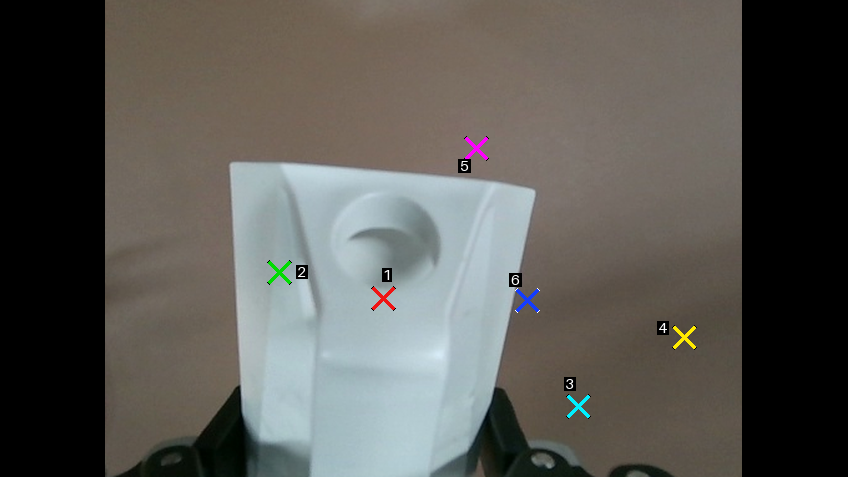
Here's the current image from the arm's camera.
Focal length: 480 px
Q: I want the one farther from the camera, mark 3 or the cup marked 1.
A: mark 3
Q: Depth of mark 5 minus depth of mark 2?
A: 470 millimeters
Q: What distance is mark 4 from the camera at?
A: 627 millimeters
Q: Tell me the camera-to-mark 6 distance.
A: 580 millimeters
